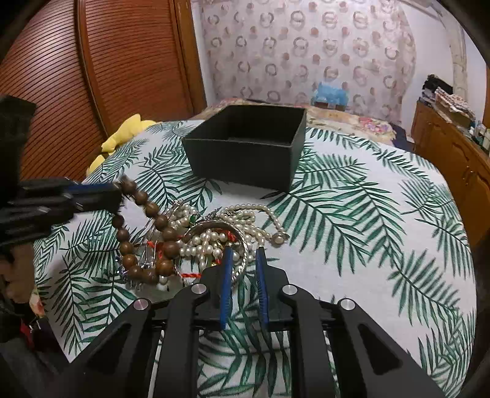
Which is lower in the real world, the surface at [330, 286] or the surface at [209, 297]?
The surface at [330, 286] is lower.
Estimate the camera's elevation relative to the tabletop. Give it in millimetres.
It's 143 mm up.
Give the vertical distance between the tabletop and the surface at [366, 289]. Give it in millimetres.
It's 0 mm up.
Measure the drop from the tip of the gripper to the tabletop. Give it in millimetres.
I'd estimate 24 mm.
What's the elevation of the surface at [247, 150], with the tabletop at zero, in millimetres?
It's 49 mm up.
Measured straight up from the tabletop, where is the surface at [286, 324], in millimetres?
Its height is 64 mm.
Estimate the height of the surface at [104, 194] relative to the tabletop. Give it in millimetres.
It's 75 mm up.
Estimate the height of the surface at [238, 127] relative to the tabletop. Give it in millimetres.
It's 20 mm up.
